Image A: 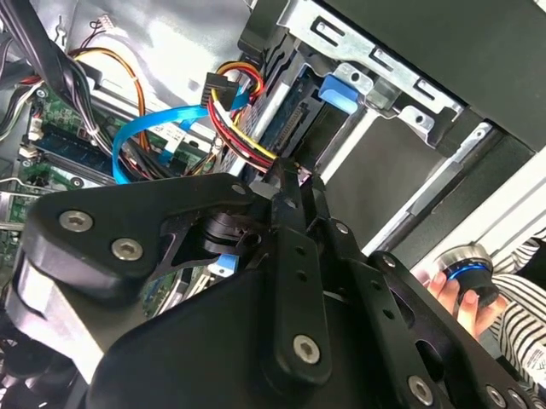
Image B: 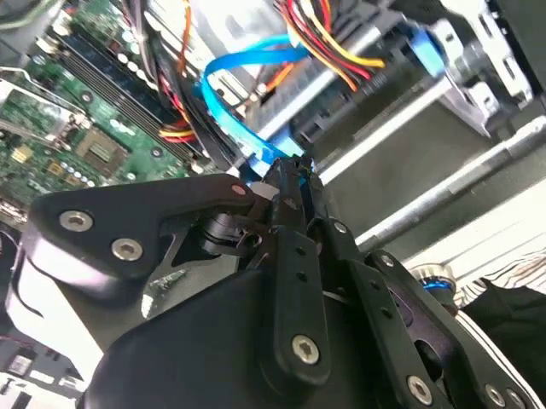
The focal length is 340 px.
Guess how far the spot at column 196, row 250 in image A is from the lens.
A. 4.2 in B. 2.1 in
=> A. 4.2 in
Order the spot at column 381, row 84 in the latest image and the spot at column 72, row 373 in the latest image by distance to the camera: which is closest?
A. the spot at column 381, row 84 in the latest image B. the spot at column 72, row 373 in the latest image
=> A. the spot at column 381, row 84 in the latest image
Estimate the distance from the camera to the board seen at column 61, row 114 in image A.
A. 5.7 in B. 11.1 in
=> B. 11.1 in
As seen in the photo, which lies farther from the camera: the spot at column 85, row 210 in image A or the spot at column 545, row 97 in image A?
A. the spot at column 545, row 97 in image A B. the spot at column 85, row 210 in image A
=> A. the spot at column 545, row 97 in image A
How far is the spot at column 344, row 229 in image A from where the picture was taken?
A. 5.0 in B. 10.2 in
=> A. 5.0 in
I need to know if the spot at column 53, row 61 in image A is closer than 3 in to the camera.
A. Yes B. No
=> B. No
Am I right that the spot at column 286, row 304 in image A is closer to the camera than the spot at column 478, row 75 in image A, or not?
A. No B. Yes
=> B. Yes
